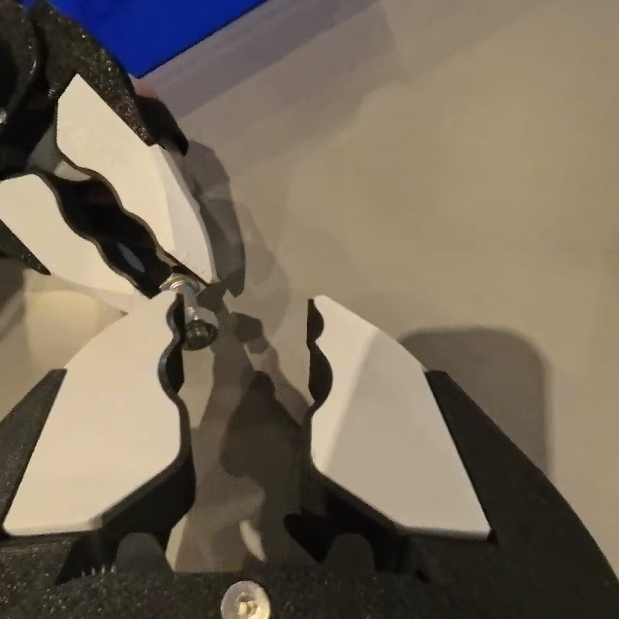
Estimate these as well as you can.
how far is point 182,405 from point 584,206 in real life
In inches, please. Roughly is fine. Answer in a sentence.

Going straight from point 584,206 to point 182,405 covers 7 in.

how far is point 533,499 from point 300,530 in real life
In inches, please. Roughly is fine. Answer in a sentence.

Going straight from point 300,530 to point 533,499 covers 3 in.

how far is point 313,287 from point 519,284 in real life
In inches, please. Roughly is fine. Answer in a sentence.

Going straight from point 519,284 to point 313,287 covers 3 in.

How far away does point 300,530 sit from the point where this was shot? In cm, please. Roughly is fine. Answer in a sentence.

Seen from the camera, point 300,530 lies at a depth of 13 cm.

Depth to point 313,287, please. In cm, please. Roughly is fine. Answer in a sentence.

Point 313,287 appears at a camera distance of 18 cm.

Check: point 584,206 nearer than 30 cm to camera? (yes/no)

yes

